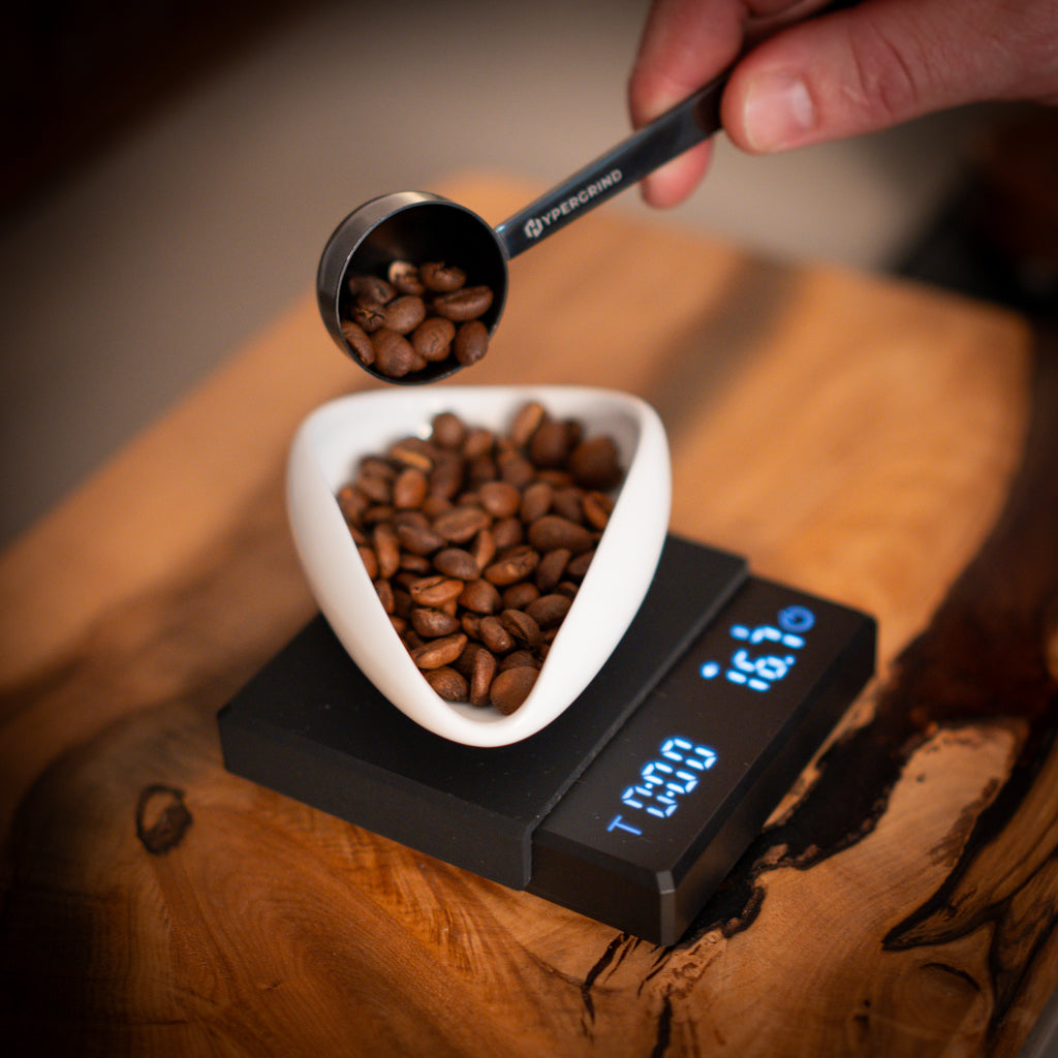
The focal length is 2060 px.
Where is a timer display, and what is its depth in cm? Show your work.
Pixel: (704, 759)
Edge pixels: (580, 906), (834, 604)
Apparent size = sqrt((834 - 580)**2 + (906 - 604)**2) = 395 px
True size ~ 7.5 cm
Depth = focal length * true size / apparent size = 2060 * 7.5 / 395 = 39.1 cm
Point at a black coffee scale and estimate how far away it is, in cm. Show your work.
Pixel: (595, 761)
Edge pixels: (235, 773), (848, 704)
Apparent size = sqrt((848 - 235)**2 + (773 - 704)**2) = 617 px
True size ~ 11.9 cm
Depth = focal length * true size / apparent size = 2060 * 11.9 / 617 = 39.7 cm
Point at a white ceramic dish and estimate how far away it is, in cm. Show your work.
Pixel: (598, 588)
Edge pixels: (290, 519), (655, 566)
Apparent size = sqrt((655 - 290)**2 + (566 - 519)**2) = 368 px
True size ~ 7.1 cm
Depth = focal length * true size / apparent size = 2060 * 7.1 / 368 = 39.7 cm
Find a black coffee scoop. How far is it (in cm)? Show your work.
Pixel: (485, 243)
Edge pixels: (319, 306), (716, 119)
Apparent size = sqrt((716 - 319)**2 + (306 - 119)**2) = 439 px
True size ~ 8.6 cm
Depth = focal length * true size / apparent size = 2060 * 8.6 / 439 = 40.4 cm
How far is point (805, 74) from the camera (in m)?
0.448
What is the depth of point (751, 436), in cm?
51.5
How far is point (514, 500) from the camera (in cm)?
42.4
